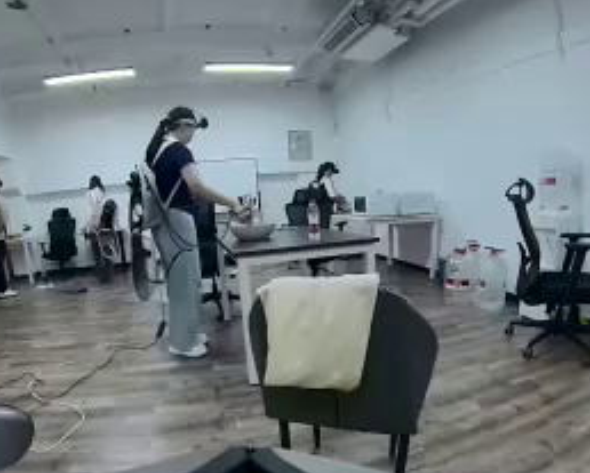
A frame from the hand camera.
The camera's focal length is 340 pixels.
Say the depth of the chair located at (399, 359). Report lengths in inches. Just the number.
25.2
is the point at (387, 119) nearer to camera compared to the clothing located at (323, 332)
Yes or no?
No.
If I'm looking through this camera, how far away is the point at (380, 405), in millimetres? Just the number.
688
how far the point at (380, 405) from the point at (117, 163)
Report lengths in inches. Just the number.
211.0
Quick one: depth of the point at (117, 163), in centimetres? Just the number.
492.3
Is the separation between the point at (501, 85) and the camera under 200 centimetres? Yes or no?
No.
